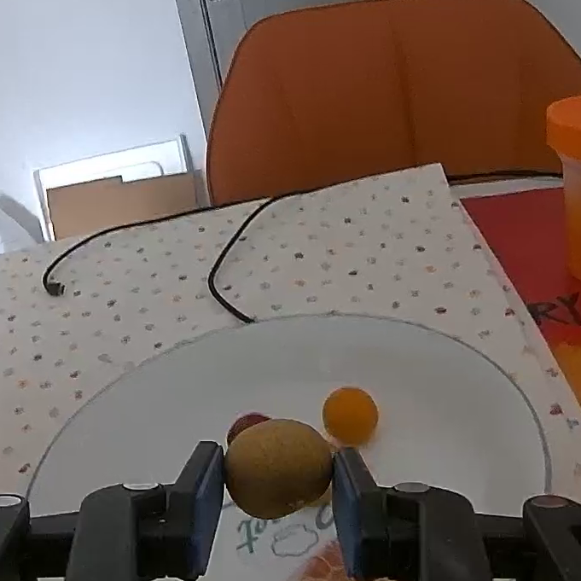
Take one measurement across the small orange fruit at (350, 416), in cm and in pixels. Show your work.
Real size ~ 2.5 cm
Edge pixels: (321, 412), (378, 421)
Apparent size = sqrt((378 - 321)**2 + (421 - 412)**2) = 58 px
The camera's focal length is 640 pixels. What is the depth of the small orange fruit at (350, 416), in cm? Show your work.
Distance from the camera = focal length * real size / apparent size = 640 * 2.5 / 58 = 27.6 cm
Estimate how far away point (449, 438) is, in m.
0.258
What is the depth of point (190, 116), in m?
1.706
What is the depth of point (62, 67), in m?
1.623
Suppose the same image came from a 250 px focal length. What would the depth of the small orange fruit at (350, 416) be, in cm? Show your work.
Distance from the camera = focal length * real size / apparent size = 250 * 2.5 / 58 = 10.8 cm
